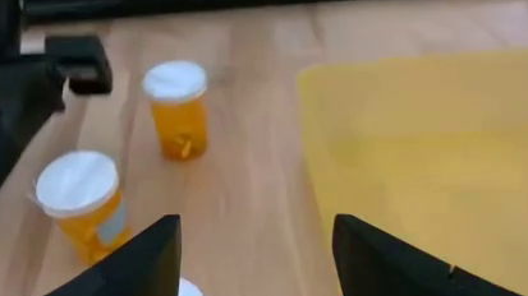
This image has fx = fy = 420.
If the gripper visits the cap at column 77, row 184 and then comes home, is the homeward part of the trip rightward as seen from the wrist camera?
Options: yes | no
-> yes
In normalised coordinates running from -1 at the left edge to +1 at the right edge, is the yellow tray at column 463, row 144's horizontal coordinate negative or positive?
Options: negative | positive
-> positive
